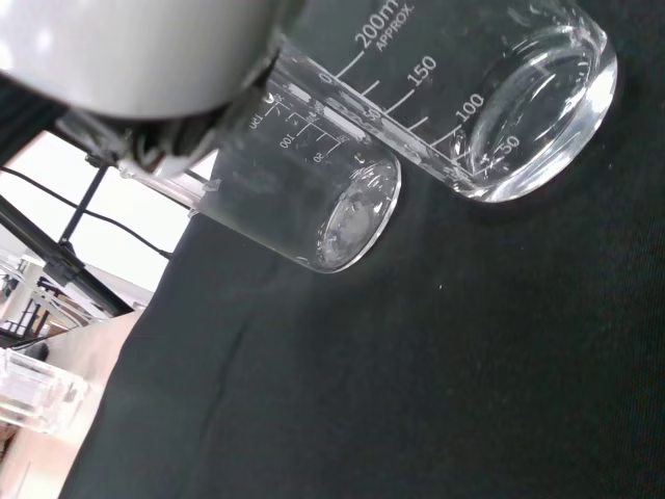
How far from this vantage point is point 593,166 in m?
0.17

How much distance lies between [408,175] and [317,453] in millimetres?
113

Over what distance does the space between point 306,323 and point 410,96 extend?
0.13m

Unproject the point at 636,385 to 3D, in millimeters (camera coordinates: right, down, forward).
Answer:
(61, 27, 131)

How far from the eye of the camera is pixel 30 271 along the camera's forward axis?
2.75 metres

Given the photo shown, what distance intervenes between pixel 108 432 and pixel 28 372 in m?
0.22

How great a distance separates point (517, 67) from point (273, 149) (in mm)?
137

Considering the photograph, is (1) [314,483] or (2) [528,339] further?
(1) [314,483]

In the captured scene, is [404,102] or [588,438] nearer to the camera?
[588,438]

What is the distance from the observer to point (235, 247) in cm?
40.2

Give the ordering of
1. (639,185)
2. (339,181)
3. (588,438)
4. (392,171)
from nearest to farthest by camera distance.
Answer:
1. (588,438)
2. (639,185)
3. (392,171)
4. (339,181)

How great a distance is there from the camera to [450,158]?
7.17 inches

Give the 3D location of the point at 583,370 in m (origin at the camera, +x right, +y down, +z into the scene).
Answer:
(0.055, 0.027, 0.143)

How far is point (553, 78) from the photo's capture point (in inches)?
6.68

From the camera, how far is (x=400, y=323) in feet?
0.69

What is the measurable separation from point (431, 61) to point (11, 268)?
113.18 inches

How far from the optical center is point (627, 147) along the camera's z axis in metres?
0.16

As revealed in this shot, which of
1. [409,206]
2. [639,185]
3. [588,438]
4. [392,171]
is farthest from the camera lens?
[392,171]

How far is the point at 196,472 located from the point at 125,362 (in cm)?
22.6

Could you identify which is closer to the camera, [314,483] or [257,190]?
[314,483]

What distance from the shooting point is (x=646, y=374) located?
130 millimetres

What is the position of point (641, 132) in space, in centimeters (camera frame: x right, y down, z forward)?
(7.7, -3.0, 16.2)

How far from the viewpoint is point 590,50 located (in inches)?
6.87
